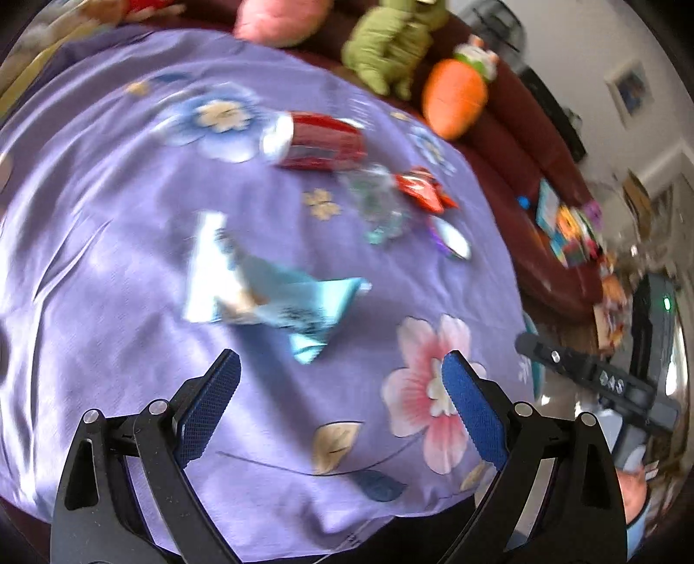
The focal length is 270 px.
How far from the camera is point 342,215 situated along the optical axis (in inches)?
10.53

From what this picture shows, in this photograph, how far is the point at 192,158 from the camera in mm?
205

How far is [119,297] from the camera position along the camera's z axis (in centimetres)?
13.4

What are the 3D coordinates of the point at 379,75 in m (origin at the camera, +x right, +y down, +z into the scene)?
(0.114, -0.588, 0.589)

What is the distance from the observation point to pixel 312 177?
0.884 feet

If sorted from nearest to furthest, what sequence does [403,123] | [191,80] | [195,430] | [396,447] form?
[195,430], [396,447], [191,80], [403,123]

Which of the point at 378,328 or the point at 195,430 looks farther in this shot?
the point at 378,328

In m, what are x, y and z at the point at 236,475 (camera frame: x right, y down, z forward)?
(-0.064, 0.121, 0.126)

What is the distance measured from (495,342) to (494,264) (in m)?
0.152

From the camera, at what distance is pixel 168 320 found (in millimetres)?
147

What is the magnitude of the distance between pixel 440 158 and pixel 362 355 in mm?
457

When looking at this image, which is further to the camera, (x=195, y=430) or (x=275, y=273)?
(x=275, y=273)

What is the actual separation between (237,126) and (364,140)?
7.59 inches

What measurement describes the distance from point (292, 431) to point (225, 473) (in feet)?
0.182

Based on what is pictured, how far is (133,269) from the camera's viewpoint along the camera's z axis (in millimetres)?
146

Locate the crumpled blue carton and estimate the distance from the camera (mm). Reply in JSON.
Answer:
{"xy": [278, 295], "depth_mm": 153}

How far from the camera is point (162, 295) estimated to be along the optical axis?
0.151 meters

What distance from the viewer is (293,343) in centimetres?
17.8
